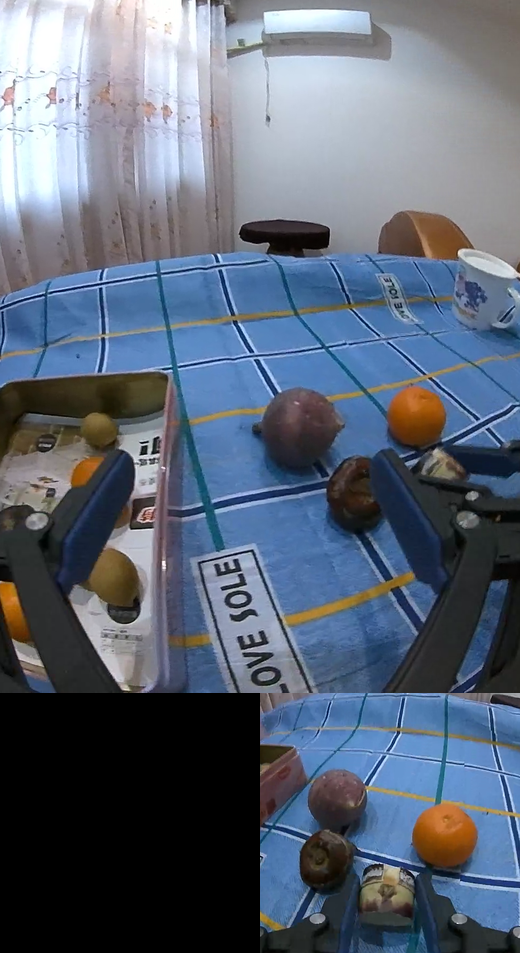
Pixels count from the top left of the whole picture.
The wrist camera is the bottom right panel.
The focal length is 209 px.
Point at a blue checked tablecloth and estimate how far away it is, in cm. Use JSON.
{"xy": [468, 755], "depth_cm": 25.9}
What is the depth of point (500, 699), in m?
1.406
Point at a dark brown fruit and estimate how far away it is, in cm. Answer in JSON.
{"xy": [324, 860], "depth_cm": 13.3}
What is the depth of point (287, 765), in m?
0.205
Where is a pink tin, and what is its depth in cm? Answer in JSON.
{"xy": [262, 795], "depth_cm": 18.6}
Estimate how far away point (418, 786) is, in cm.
21.7
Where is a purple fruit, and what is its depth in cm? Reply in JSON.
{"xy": [338, 799], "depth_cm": 15.6}
